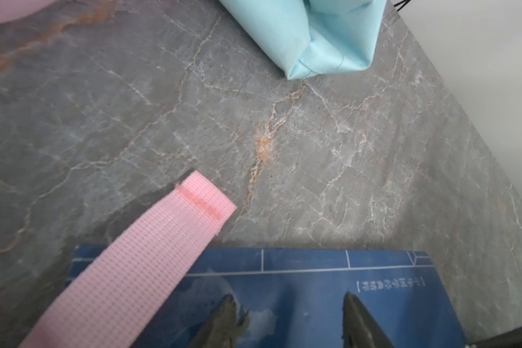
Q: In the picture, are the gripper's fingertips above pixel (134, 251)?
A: no
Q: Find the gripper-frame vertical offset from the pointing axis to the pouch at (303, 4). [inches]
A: 4.1 inches up
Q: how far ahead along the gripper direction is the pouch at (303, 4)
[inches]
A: 4.2 inches
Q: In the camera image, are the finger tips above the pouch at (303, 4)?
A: no
